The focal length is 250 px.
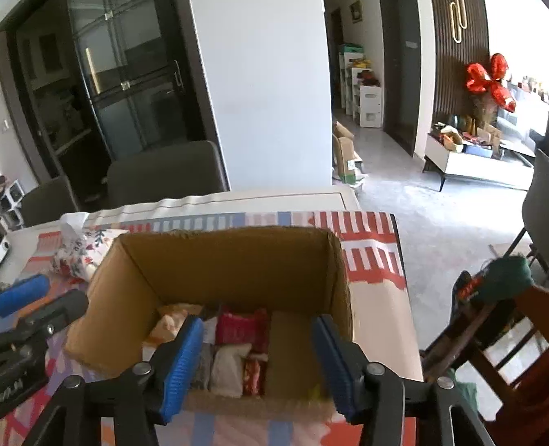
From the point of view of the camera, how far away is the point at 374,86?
2.73m

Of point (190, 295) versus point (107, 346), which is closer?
point (107, 346)

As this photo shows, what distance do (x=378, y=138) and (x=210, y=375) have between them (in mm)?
3123

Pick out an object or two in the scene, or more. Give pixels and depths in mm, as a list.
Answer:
- box (230, 265): 252 mm
- red packet (238, 326): 266 mm

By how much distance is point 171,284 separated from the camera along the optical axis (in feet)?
0.93

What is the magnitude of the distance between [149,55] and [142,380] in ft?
4.91

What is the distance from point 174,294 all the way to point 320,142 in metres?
1.17

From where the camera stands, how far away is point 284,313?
0.985ft

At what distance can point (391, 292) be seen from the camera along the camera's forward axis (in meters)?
0.33

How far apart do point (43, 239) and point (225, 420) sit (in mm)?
755

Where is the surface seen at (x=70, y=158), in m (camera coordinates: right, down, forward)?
(-1.799, -0.653, 1.666)

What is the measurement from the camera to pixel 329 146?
1288mm

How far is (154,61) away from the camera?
104.2 cm

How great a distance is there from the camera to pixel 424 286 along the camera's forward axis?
3.766 feet

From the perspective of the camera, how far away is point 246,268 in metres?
0.25

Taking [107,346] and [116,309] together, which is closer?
[107,346]

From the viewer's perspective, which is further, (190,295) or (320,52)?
(320,52)

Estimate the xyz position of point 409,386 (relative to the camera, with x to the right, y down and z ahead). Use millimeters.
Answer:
(49, 55, 64)
